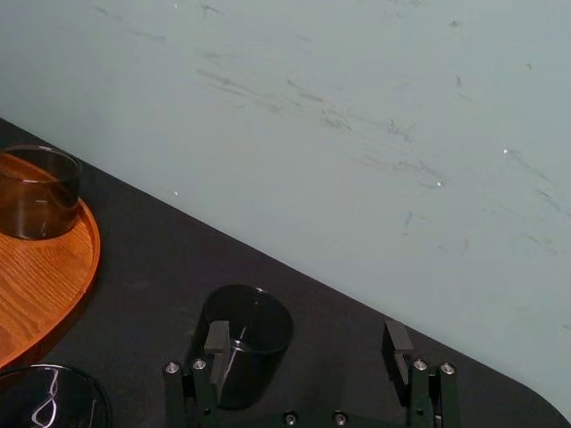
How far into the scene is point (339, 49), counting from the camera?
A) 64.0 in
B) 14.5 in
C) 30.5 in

B

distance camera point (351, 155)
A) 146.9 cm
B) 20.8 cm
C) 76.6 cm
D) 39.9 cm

D

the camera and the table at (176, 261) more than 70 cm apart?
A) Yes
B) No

B

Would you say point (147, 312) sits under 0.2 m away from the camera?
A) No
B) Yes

A

